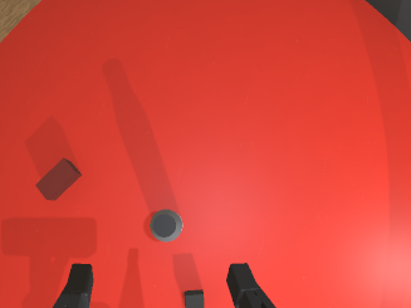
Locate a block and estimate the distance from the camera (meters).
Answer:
(58, 180), 0.443 meters

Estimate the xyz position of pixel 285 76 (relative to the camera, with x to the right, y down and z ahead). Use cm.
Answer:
(15.5, -14.8, 54.8)

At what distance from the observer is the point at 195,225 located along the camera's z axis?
0.476m

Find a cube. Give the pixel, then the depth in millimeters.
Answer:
[194,300], 420 millimeters

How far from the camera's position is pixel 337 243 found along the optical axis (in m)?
0.486

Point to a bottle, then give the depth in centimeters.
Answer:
(166, 225), 37.4 centimeters

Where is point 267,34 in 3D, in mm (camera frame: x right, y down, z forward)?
(131, -238, 567)

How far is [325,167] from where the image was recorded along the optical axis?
1.684 ft

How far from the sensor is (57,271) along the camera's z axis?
0.441 meters

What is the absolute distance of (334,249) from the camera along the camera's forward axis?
19.02 inches

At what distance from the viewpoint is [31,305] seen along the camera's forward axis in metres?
0.422

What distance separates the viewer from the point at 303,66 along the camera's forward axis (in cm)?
55.6

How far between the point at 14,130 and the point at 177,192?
0.339m

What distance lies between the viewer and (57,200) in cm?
47.0
